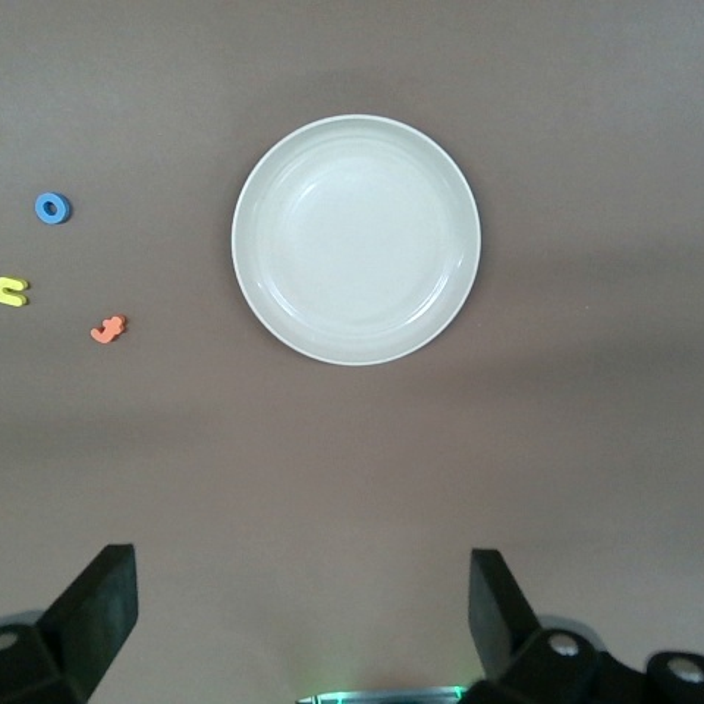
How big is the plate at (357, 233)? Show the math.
Actual size: about 19.9 cm
Edge pixels: (356, 115), (356, 364)
Size in pixels = 364 - 115 = 249 px
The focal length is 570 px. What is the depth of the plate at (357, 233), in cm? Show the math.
Depth = focal length * actual size / size in pixels = 570 * 19.9 / 249 = 45.6 cm
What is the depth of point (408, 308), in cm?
48.4
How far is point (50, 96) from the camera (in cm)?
44.1
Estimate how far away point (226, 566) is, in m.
0.58
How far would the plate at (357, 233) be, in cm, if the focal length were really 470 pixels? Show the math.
Depth = focal length * actual size / size in pixels = 470 * 19.9 / 249 = 37.6 cm
